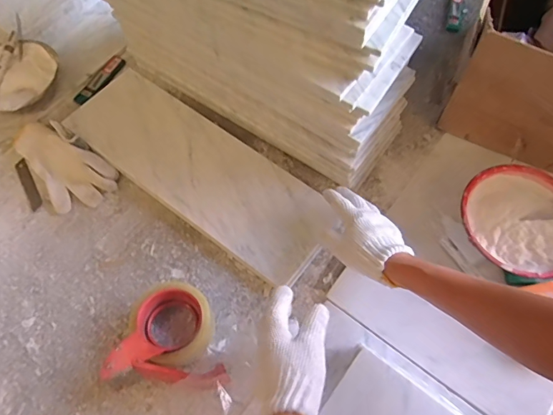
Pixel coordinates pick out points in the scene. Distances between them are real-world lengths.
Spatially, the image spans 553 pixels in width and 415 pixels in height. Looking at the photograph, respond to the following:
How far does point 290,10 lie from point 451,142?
0.349 m

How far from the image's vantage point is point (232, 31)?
56.6cm

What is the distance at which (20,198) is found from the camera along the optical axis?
0.687 metres

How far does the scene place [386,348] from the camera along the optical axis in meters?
0.558

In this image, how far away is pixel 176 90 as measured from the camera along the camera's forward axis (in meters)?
0.771

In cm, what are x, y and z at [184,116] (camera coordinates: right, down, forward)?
(-15.1, -15.0, 72.5)

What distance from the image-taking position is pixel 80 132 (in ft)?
2.349

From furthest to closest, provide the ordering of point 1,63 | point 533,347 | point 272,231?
1. point 1,63
2. point 272,231
3. point 533,347

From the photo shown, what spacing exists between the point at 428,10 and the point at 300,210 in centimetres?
50.3

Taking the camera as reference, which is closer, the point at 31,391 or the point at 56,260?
the point at 31,391

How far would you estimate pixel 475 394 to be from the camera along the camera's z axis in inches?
21.15

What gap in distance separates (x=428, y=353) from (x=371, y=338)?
7.5 centimetres

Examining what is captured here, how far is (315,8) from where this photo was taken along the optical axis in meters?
0.476

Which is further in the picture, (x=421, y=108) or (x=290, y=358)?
(x=421, y=108)

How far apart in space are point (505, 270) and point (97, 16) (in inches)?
31.89

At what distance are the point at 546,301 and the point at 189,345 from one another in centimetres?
40.6

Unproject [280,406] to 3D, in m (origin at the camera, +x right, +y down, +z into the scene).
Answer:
(0.003, 0.174, 0.379)

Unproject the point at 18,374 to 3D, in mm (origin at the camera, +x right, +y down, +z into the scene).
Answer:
(-333, 216, 573)

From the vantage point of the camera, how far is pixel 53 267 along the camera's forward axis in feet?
2.089

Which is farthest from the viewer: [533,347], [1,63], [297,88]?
[1,63]

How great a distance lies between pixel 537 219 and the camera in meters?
0.591

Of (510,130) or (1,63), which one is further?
(1,63)

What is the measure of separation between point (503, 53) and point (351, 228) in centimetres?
29.0
